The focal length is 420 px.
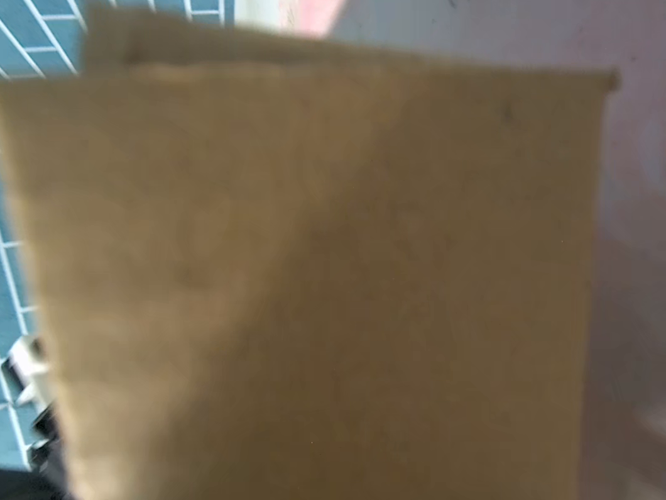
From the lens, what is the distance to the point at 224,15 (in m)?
0.640

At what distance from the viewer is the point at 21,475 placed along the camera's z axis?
35.8 cm

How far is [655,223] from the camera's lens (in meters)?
0.080

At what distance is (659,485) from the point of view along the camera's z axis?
0.084m

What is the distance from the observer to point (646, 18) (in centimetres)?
7.9

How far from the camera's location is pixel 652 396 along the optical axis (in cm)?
8.4

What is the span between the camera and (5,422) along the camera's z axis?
26.23 inches

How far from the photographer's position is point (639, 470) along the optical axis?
0.292 ft
